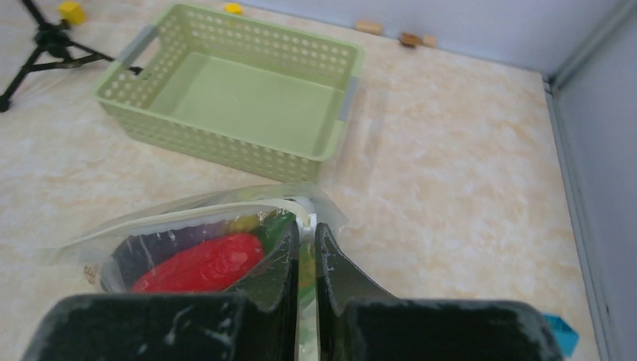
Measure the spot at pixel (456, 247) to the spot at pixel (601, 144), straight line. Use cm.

approximately 30.5 cm

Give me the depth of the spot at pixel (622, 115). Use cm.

approximately 46.8 cm

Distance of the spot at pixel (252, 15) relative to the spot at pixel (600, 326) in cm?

approximately 70.2 cm

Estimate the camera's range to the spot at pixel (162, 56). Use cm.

approximately 47.2 cm

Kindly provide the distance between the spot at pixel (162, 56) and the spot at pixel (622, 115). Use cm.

approximately 67.6 cm

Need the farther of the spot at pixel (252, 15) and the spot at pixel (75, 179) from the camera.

the spot at pixel (252, 15)

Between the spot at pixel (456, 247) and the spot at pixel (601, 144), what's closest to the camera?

the spot at pixel (456, 247)

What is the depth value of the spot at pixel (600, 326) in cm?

approximately 37.5 cm

